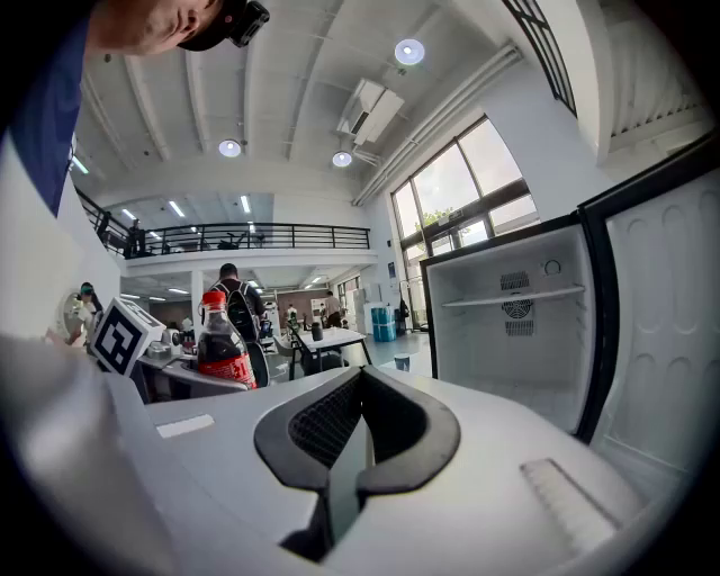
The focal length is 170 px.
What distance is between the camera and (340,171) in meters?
5.066

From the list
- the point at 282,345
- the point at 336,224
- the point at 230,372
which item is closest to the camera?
the point at 230,372

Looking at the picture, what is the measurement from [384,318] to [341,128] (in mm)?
4783

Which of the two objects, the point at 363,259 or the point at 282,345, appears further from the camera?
the point at 363,259

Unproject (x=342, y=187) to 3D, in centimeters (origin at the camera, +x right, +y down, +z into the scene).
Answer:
(-65.4, -327.8, 529.9)

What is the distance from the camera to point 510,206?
231.7 cm

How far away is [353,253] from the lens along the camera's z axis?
5.462 m

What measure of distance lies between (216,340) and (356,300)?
19.195 ft

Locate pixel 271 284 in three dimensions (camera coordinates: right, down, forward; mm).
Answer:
(-3098, 5, 5448)

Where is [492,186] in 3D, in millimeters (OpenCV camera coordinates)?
(2491, -1872, 2517)

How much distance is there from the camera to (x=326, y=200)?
5218mm

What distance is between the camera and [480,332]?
1.700 feet

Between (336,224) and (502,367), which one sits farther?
(336,224)

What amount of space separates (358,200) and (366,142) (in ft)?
6.321

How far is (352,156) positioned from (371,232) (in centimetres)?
247.6

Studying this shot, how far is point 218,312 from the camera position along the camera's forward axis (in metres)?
0.170

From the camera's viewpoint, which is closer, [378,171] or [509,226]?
[509,226]

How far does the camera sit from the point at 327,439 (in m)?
0.067

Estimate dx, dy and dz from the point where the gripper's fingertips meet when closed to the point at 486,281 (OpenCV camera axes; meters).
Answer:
(0.429, -0.060, 0.395)

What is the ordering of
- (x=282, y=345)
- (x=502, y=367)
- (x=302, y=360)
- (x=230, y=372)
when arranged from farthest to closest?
(x=282, y=345) → (x=302, y=360) → (x=502, y=367) → (x=230, y=372)

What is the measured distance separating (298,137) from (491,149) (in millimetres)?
4534

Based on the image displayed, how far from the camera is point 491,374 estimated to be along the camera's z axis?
48.0 cm

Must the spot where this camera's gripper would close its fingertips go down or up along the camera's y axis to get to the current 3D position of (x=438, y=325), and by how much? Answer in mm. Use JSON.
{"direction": "down", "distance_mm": 68}

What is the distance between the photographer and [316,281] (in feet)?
19.882

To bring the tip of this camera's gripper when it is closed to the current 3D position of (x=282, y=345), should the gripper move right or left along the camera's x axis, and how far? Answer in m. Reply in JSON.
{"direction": "left", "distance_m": 1.195}

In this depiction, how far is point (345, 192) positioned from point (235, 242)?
12.479 ft

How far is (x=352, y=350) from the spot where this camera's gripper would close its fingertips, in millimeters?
3260
